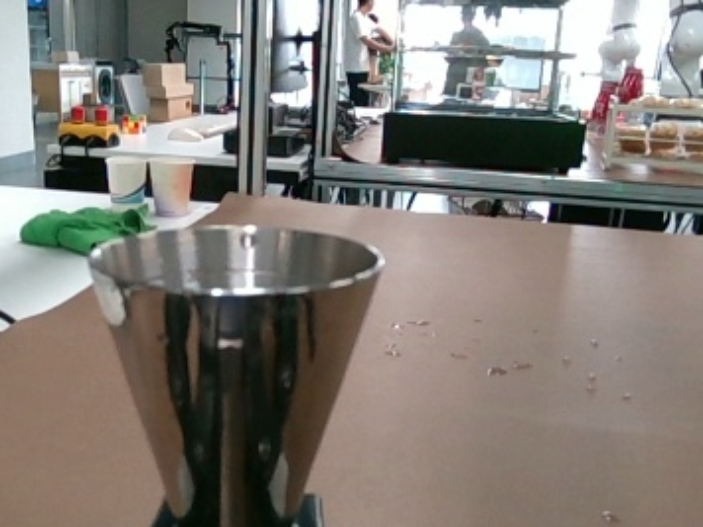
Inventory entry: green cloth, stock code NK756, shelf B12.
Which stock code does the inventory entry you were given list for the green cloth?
The stock code listed for the green cloth is NK756.
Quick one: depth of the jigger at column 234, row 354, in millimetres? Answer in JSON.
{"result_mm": 114}
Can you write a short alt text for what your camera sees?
A shiny, cone-shaped container stands in front of a brown-covered table in a busy workspace.
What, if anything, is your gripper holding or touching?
A flared metal cup
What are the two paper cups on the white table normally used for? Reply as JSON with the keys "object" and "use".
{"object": "paper cups", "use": "holding drinks"}
